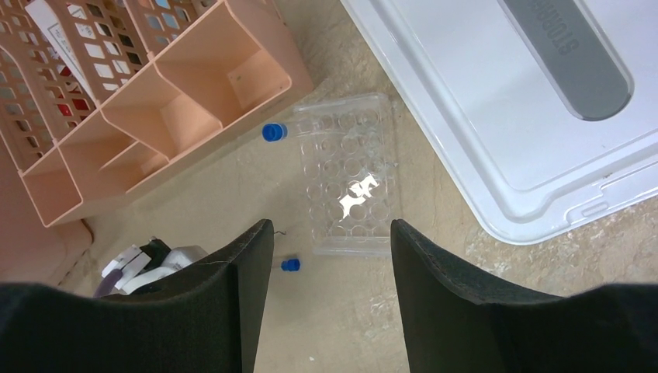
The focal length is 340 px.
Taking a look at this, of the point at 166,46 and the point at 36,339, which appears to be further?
the point at 166,46

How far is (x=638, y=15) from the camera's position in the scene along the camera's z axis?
20.4cm

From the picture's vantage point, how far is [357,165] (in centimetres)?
31.0

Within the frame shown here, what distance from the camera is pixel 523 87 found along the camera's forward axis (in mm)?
235

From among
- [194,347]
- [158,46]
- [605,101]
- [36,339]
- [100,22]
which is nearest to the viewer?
[36,339]

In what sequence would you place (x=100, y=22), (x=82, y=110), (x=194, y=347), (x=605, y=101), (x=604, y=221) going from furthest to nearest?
1. (x=82, y=110)
2. (x=100, y=22)
3. (x=604, y=221)
4. (x=605, y=101)
5. (x=194, y=347)

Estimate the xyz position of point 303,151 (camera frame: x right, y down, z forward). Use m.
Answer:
(-0.031, -0.040, 0.329)

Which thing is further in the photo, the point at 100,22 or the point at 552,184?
the point at 100,22

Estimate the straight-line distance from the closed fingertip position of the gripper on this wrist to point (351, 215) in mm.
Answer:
173

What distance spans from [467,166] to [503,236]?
6.2 cm

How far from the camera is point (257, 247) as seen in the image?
11.6 centimetres

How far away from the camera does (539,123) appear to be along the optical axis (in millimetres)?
235

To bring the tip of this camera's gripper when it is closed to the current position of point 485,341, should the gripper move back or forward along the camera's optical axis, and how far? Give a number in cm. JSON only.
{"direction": "back", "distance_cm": 9.3}

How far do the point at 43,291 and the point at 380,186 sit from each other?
0.917 feet

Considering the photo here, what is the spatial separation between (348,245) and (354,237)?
12 mm

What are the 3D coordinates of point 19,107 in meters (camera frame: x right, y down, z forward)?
(-0.367, -0.098, 0.386)

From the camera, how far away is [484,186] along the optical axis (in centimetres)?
25.9

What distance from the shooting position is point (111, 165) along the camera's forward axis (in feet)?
1.178

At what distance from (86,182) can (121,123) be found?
84 millimetres

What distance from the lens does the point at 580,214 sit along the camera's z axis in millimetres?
238

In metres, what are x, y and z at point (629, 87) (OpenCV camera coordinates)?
(0.188, -0.067, 0.213)

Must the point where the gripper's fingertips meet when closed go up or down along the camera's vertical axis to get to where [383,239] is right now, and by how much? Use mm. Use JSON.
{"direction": "down", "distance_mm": 29}

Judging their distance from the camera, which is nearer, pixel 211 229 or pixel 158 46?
pixel 158 46

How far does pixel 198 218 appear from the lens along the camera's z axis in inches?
15.69

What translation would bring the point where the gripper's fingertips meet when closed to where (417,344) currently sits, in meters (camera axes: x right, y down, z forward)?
(0.027, 0.031, -0.048)

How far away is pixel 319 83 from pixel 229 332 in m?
0.262
